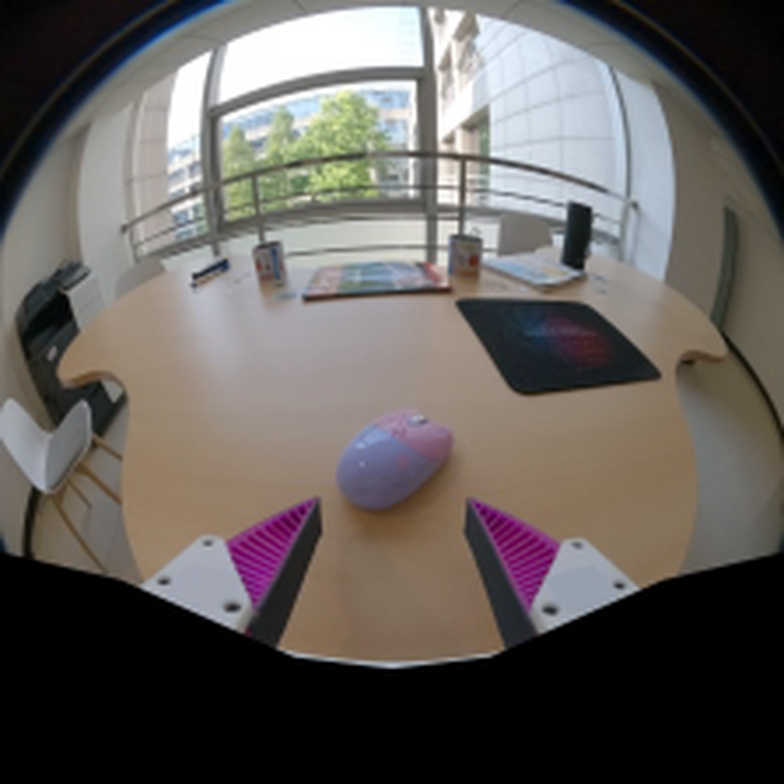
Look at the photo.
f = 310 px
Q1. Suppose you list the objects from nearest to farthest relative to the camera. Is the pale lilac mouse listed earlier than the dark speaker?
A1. Yes.

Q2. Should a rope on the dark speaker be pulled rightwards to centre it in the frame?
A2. No.

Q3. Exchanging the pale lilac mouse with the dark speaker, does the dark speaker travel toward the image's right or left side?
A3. Left.

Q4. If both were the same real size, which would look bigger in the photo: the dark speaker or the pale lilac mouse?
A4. The pale lilac mouse.

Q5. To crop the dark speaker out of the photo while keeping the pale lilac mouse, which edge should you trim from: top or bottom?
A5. Top.

